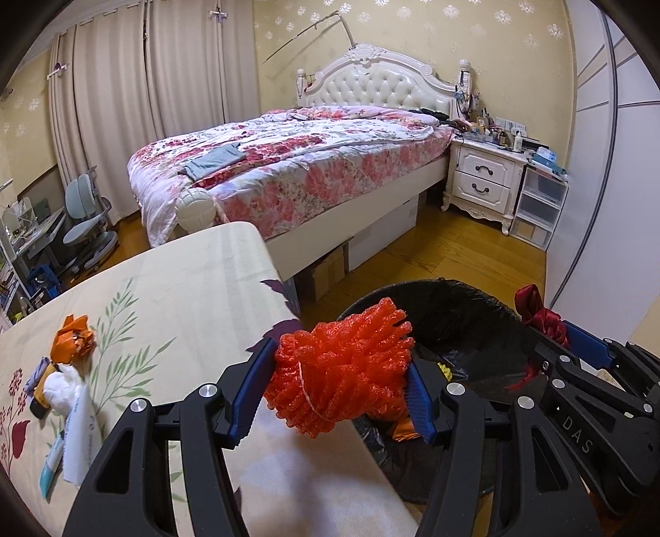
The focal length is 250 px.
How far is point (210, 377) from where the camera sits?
0.518ft

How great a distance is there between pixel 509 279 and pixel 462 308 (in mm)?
1099

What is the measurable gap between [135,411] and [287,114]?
2.246 meters

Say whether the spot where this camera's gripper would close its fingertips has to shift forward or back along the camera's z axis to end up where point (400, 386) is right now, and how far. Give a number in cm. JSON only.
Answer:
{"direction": "back", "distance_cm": 4.2}

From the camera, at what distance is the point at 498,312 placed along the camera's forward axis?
27.8 cm

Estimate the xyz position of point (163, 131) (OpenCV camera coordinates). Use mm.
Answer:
(-1754, -1519, 1887)

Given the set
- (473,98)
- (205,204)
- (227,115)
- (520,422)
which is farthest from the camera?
(227,115)

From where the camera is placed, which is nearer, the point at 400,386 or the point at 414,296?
the point at 400,386

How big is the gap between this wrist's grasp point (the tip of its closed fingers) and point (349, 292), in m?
0.988

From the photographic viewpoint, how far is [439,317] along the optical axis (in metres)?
0.337

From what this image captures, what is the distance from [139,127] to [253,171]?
2373 mm

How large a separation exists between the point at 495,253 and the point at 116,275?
164.3 cm

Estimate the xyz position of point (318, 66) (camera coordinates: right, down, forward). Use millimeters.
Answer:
(-139, -2292, 2044)

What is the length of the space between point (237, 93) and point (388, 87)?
5.888 feet

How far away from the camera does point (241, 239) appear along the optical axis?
0.300 meters

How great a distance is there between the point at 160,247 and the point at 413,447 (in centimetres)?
43.1

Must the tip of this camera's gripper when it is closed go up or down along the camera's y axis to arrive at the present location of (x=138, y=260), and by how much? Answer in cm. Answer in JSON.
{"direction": "up", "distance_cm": 5.8}

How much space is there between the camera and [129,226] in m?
1.967

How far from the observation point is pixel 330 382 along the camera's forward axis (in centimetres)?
8.7

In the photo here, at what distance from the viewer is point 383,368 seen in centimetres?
8.6

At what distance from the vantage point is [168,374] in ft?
0.514

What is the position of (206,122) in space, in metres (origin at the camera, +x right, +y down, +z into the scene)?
(-1.403, -1.733, 2.203)

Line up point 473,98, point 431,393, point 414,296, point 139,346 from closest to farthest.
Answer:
1. point 431,393
2. point 139,346
3. point 414,296
4. point 473,98

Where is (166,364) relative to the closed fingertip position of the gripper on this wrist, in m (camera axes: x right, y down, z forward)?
(-0.131, 0.035, 0.033)

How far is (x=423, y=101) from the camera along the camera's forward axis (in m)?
1.585

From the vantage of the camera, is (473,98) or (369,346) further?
(473,98)
